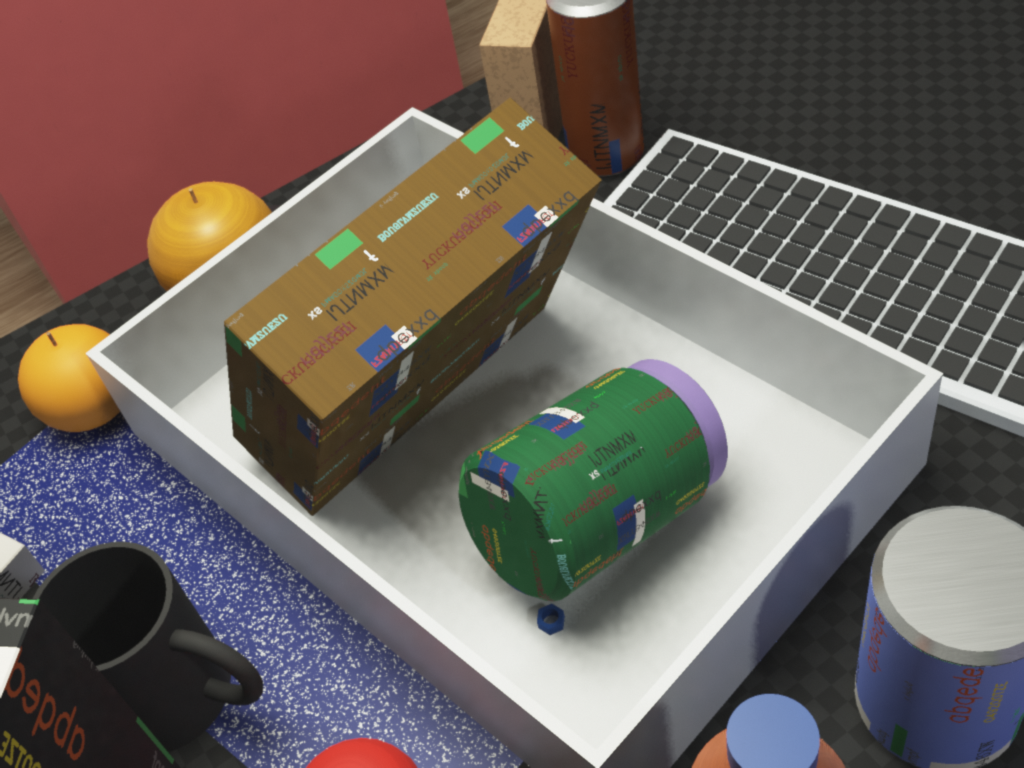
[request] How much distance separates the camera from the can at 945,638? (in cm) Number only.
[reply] 48.6
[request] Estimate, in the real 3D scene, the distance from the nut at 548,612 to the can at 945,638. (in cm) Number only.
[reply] 21.2
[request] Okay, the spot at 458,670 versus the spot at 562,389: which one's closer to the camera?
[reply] spot at 458,670
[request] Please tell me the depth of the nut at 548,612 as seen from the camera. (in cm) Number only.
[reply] 63.6
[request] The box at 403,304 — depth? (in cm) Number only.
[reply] 59.5
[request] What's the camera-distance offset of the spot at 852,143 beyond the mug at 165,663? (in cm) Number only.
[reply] 26.0
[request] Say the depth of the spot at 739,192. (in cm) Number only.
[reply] 80.0
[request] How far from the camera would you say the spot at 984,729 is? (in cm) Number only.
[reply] 52.6
